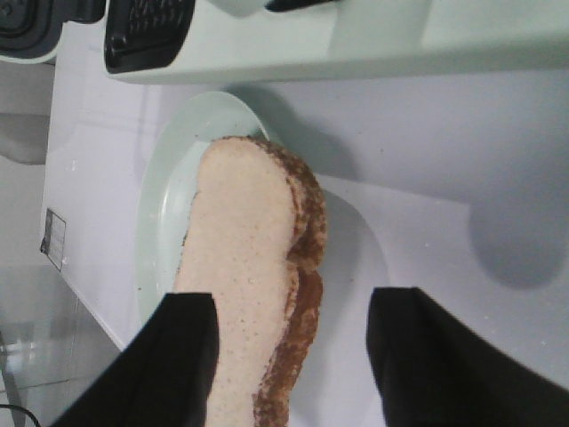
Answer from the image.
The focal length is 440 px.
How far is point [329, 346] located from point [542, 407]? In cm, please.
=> Straight line: 13.7 cm.
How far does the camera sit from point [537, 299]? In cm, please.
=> The depth is 13.4 cm.
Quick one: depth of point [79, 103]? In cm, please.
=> 57.1 cm or so.
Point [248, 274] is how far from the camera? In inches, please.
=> The depth is 7.3 in.
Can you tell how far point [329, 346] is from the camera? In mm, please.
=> It's about 197 mm away.
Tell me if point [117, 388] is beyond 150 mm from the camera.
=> no
